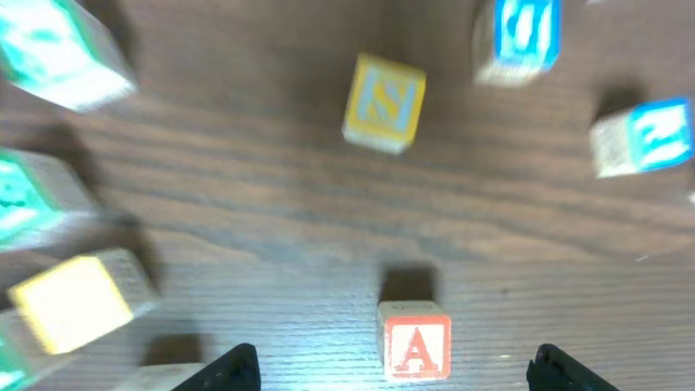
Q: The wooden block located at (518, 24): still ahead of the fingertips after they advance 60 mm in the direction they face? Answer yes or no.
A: yes
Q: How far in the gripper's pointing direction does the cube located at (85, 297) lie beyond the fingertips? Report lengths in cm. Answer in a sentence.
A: Measured along the approach axis, the fingertips are short of the cube located at (85, 297) by 5.7 cm.
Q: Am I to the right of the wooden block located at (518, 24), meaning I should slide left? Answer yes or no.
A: no
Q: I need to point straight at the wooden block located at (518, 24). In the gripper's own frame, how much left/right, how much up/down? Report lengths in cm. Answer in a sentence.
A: Aligning the claw with the wooden block located at (518, 24) in gripper coordinates takes 5.7 cm to the right and 7.3 cm up.
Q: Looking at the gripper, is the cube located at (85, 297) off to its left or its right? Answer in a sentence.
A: Relative to my fingers, the cube located at (85, 297) is on my left.
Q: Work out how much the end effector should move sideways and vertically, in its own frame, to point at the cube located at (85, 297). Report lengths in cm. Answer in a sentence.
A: Aligning the claw with the cube located at (85, 297) in the tool frame takes 11.9 cm to the left and 2.2 cm down.
